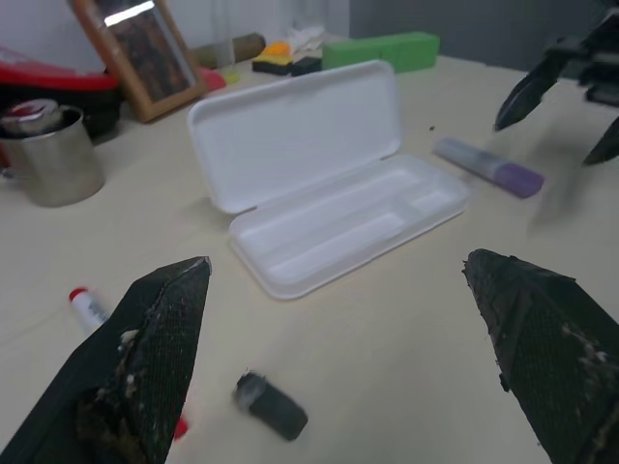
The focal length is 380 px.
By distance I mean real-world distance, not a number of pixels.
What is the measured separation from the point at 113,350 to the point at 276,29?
85.4 centimetres

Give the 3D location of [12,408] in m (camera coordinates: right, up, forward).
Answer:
(-0.167, -0.098, 0.211)

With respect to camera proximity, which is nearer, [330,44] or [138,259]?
[138,259]

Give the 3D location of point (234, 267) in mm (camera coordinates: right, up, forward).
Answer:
(-56, -25, 285)

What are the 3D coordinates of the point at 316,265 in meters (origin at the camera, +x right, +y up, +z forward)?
(0.004, -0.023, 0.275)

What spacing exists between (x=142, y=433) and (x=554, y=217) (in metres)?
0.341

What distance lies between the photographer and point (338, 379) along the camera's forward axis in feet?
0.701

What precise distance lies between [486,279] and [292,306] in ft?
0.572

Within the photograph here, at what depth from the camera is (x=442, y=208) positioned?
0.308 meters

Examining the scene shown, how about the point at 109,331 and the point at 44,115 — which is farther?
the point at 44,115

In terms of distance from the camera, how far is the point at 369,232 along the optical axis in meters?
0.300

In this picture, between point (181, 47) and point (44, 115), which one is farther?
point (181, 47)

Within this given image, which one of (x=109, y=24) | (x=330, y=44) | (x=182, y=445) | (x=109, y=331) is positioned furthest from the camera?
(x=330, y=44)

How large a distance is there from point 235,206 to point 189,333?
0.821ft

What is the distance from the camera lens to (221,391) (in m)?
0.210

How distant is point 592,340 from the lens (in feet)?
0.198

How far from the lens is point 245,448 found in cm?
18.8

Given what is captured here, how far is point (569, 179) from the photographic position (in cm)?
35.3

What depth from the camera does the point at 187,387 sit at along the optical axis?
8.2 centimetres

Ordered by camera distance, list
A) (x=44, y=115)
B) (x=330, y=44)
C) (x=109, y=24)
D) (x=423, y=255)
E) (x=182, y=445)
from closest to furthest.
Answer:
(x=182, y=445) < (x=423, y=255) < (x=44, y=115) < (x=109, y=24) < (x=330, y=44)

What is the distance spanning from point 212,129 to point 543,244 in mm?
270

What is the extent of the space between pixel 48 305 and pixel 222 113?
0.190 m

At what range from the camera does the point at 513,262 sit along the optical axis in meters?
0.084
